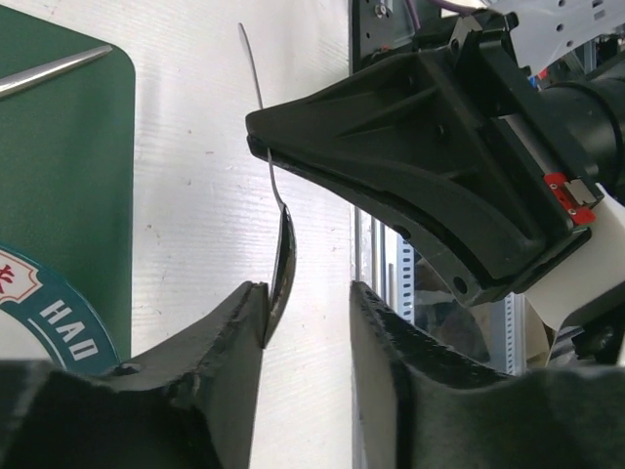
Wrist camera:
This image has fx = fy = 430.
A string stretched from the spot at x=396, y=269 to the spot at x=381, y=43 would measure 25.8 centimeters.
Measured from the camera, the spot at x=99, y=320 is 21.9 centimeters away.
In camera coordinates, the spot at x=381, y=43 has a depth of 47.5 centimeters.
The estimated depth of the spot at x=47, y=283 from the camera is 20.5 centimeters.
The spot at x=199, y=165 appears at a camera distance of 30.8 centimeters.
